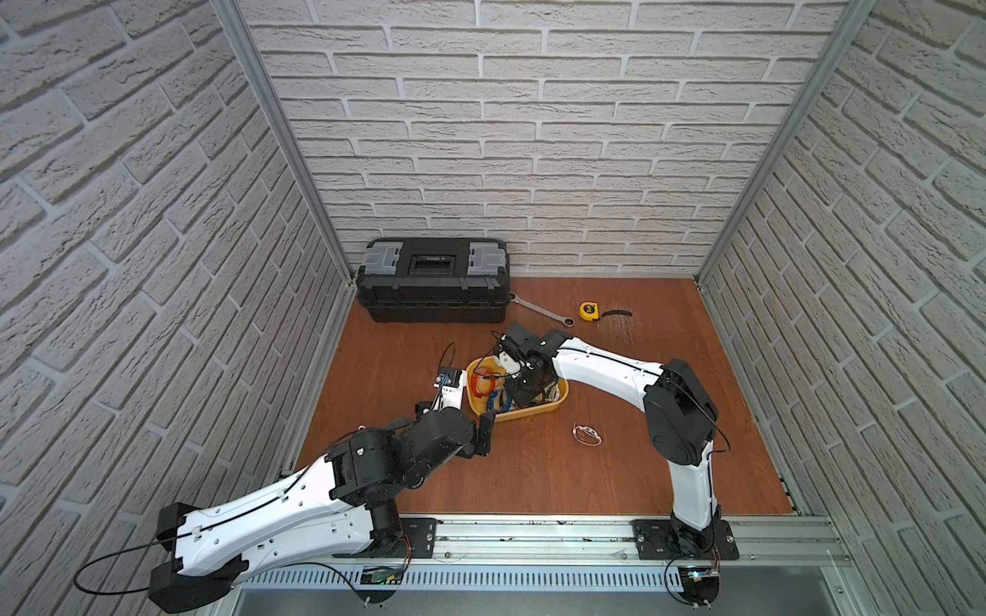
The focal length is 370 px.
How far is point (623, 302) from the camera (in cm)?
116.9
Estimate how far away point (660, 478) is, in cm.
83.7
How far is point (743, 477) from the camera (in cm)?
83.8
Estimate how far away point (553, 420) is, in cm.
92.3
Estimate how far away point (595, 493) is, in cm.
81.6
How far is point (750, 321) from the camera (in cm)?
103.0
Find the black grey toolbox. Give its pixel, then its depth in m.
(440, 280), 0.976 m
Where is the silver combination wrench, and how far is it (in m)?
(569, 322), 1.110 m
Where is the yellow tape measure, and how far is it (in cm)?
(588, 310), 110.9 cm
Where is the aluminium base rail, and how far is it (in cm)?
(816, 542), 77.1 cm
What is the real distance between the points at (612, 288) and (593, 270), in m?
0.097
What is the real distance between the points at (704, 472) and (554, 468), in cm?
35.8
